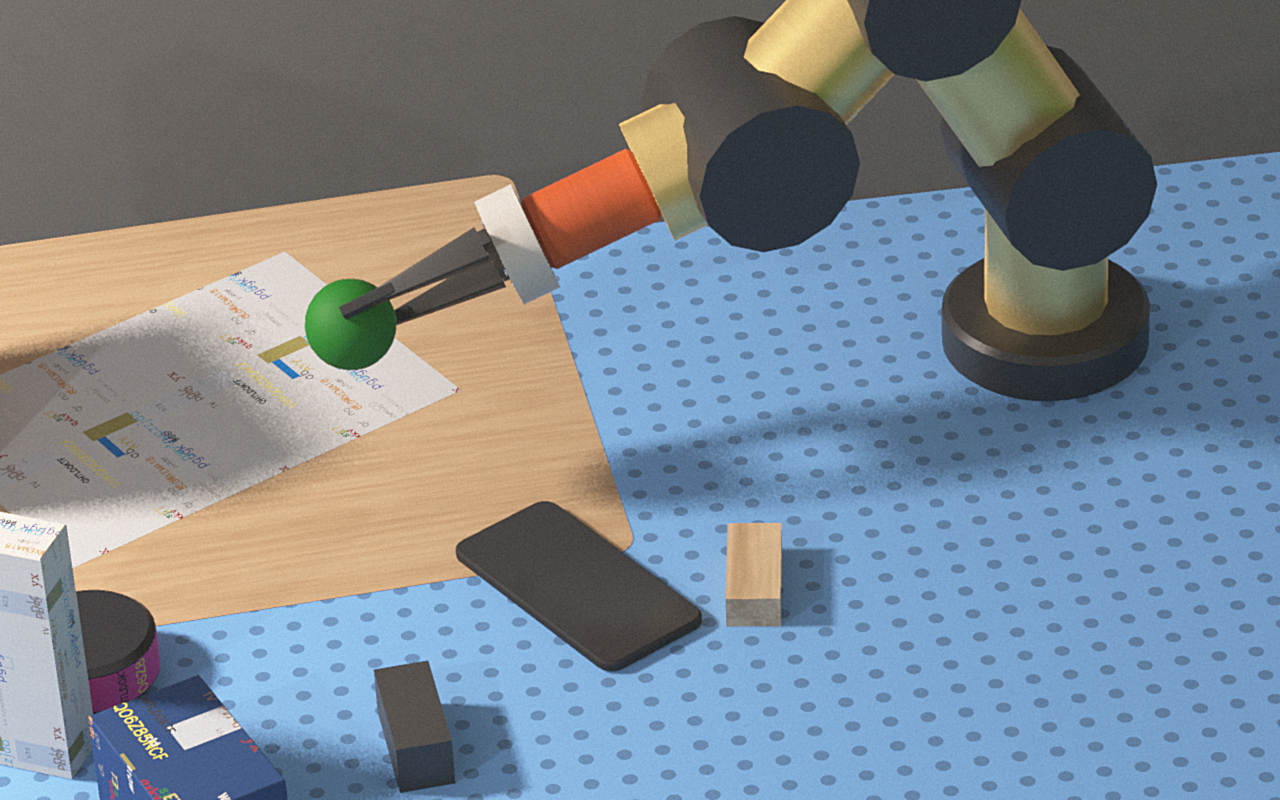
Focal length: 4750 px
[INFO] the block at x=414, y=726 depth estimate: 2.77 meters.
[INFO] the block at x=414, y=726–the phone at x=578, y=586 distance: 0.19 meters.
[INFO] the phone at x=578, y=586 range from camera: 2.91 meters.
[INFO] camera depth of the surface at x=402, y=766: 2.76 meters.
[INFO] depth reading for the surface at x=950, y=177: 3.70 meters.
